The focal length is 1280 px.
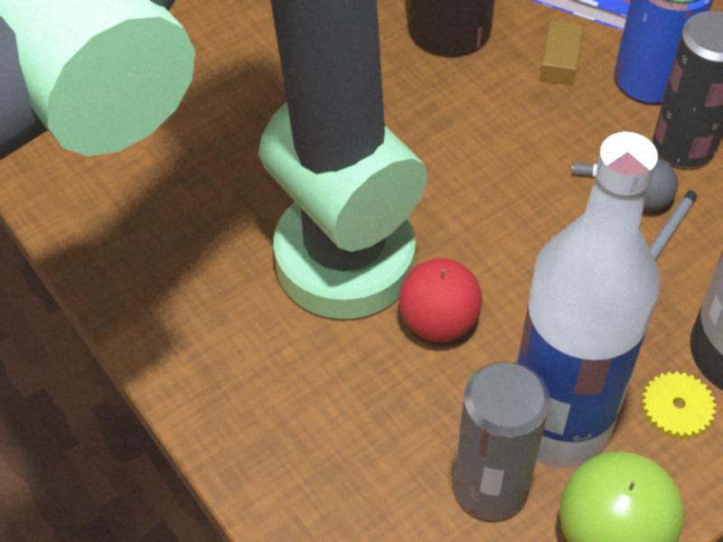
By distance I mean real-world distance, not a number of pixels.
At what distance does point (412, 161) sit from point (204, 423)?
0.802ft

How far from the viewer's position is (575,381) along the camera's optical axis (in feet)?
2.660

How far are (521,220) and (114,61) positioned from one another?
1.628 ft

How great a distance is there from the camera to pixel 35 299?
74.14 inches

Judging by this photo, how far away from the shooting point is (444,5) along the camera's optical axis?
1.087m

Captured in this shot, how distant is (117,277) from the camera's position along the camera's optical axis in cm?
100.6

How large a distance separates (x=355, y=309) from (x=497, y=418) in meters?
0.215

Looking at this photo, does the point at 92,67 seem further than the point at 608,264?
No

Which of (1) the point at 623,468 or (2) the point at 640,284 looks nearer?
(2) the point at 640,284

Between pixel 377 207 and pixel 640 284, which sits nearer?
pixel 640 284

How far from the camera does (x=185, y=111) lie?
1105 mm

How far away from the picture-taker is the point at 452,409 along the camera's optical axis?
0.937 meters

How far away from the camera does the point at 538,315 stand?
2.587 feet

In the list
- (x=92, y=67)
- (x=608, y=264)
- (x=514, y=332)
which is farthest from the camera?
(x=514, y=332)

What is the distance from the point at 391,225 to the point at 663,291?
0.231 metres

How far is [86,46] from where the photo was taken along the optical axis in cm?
59.1

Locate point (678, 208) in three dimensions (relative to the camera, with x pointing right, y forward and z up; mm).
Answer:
(255, 1032, 51)

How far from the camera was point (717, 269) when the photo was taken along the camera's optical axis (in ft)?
2.935

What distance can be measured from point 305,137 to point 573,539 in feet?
1.038

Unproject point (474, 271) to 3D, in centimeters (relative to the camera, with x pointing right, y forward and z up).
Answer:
(8.9, 100.7, 0.0)

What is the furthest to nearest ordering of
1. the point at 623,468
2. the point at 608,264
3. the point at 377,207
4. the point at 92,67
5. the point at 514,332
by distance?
the point at 514,332, the point at 377,207, the point at 623,468, the point at 608,264, the point at 92,67

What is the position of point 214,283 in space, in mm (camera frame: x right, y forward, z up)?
(-115, 1002, -10)
